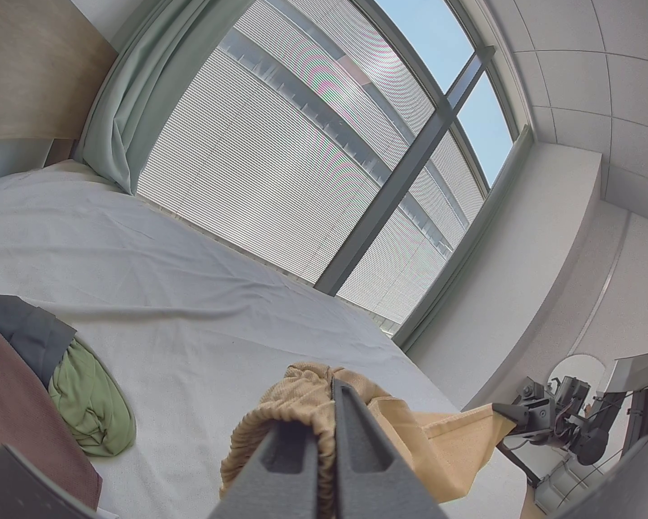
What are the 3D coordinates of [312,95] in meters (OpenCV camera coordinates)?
(-0.059, -0.871, 1.085)

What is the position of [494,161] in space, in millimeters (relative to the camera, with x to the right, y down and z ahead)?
(1732, -995, 1951)

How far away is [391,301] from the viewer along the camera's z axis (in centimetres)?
192.2

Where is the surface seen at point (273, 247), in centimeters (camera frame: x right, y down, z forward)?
(-29.8, -7.2, 135.2)

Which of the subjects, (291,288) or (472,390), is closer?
(291,288)

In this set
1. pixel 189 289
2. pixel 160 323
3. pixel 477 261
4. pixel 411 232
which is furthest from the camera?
pixel 477 261

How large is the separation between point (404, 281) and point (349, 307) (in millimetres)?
619

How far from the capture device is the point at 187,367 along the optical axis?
35.9 centimetres

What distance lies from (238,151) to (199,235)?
1.472ft

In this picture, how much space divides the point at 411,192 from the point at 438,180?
1.039 ft

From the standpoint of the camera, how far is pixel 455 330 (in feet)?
6.034

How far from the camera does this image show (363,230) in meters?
1.550

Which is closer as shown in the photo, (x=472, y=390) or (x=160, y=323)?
(x=160, y=323)

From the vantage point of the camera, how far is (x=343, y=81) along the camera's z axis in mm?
1127

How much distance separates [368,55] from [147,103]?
4.011 feet

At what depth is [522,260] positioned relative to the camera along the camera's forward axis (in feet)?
5.461

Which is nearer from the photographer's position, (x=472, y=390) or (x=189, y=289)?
(x=189, y=289)

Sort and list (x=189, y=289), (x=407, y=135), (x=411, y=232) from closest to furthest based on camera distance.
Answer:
(x=189, y=289)
(x=407, y=135)
(x=411, y=232)

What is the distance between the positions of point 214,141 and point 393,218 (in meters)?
1.199

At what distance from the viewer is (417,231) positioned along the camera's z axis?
174.8 centimetres

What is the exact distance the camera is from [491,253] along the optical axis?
187.2cm

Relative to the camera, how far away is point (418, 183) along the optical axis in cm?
157.8

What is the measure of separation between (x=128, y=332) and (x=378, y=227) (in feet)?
4.684
